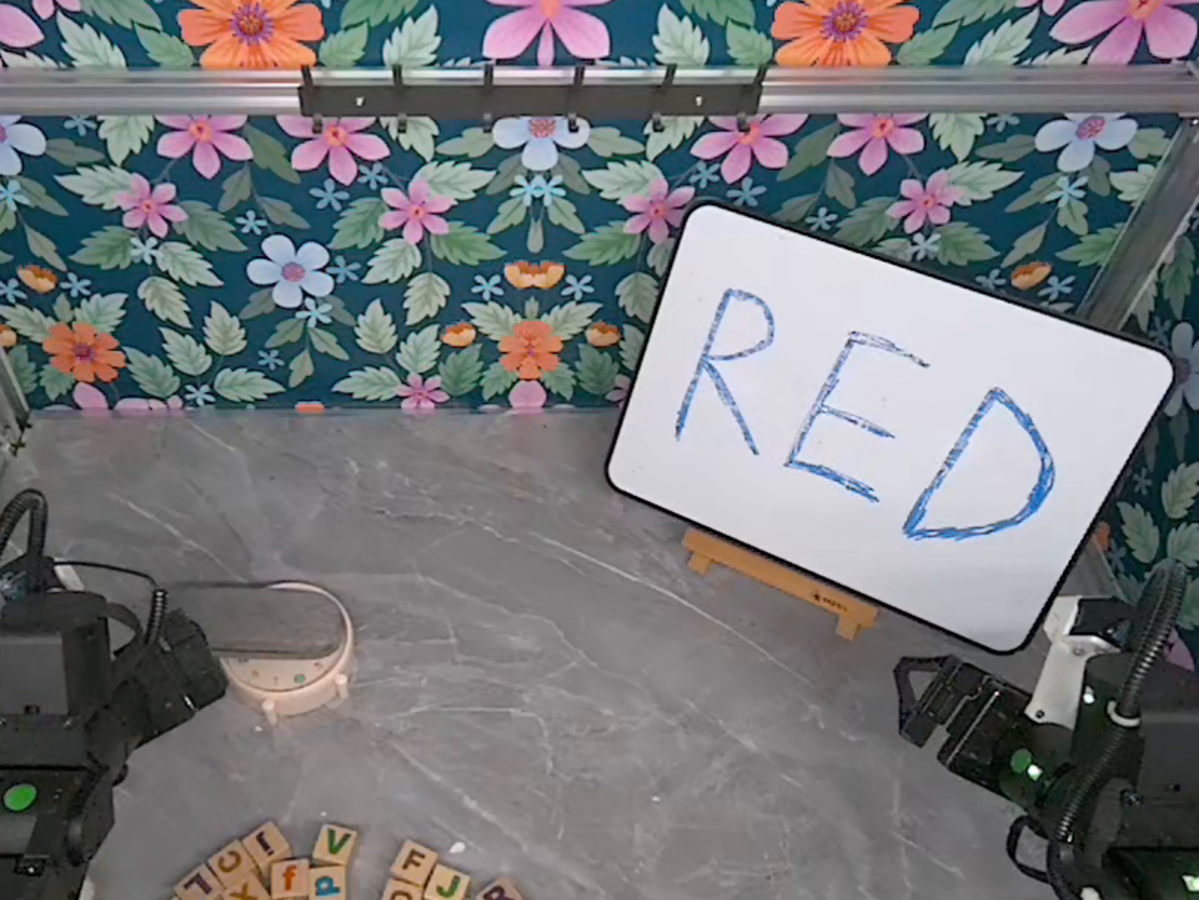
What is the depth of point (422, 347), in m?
1.198
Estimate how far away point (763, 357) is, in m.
0.978
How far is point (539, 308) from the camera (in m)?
1.161
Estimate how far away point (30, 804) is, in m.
0.545
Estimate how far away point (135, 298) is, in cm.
114.2
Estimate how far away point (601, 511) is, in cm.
114.3
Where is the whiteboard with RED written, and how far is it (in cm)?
(940, 453), 94.7 cm
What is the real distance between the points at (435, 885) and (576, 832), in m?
0.134
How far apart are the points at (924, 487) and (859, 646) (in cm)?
16.9
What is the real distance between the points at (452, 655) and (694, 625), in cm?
23.9
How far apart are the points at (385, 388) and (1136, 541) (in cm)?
81.6
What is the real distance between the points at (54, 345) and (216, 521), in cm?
27.5
